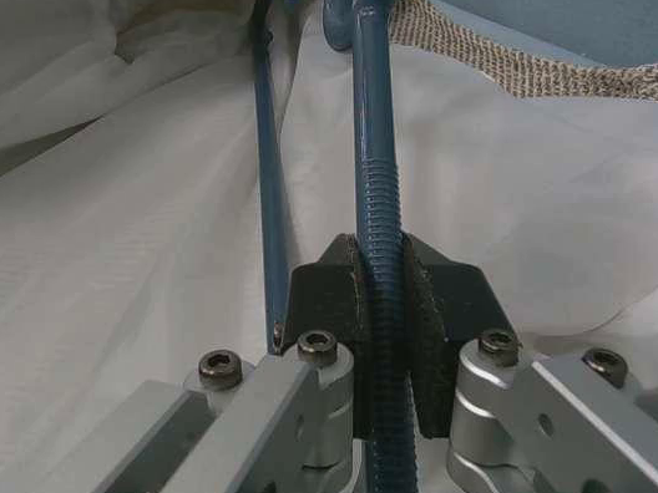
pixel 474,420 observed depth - 11 centimetres.
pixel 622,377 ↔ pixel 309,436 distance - 7 centimetres.
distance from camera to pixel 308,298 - 13 centimetres.
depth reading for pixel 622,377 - 10 centimetres.
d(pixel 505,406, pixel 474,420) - 1 centimetre.
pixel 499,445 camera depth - 11 centimetres.
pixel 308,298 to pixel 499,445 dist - 6 centimetres.
